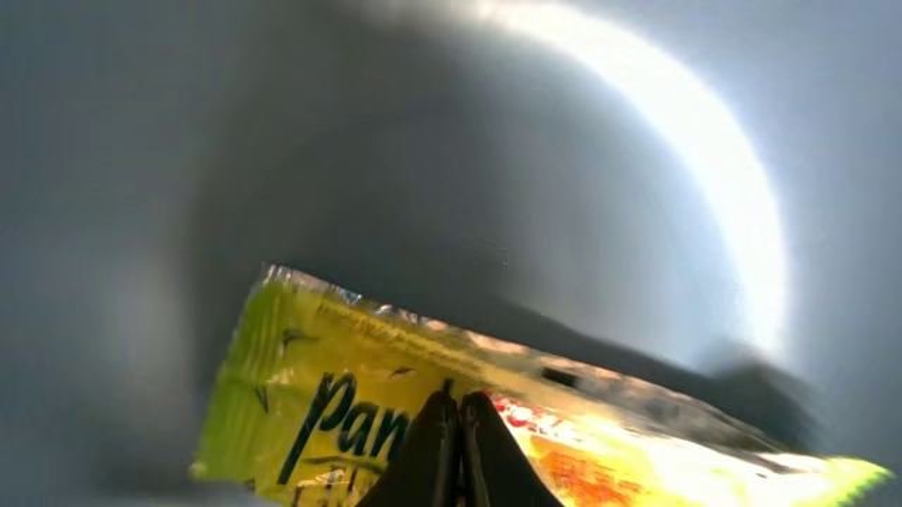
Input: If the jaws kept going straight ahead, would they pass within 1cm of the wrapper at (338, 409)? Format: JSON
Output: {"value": false}
